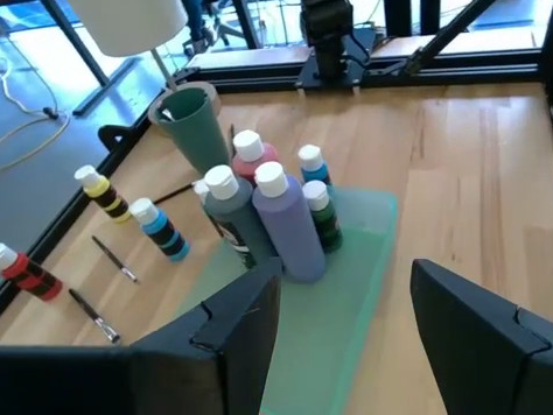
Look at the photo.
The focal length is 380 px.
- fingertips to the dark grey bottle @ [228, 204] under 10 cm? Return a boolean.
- false
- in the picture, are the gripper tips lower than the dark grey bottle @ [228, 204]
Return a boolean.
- true
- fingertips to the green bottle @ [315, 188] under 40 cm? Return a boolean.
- true
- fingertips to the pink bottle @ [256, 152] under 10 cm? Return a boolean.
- false
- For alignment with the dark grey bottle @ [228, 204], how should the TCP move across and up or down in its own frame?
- left by 9.0 cm, down by 6.5 cm
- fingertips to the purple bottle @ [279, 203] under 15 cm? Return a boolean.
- false
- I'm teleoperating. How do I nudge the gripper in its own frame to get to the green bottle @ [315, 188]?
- left by 0.6 cm, down by 6.3 cm, forward by 29.6 cm
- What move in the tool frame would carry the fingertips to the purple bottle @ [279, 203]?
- left by 4.0 cm, down by 6.0 cm, forward by 23.8 cm
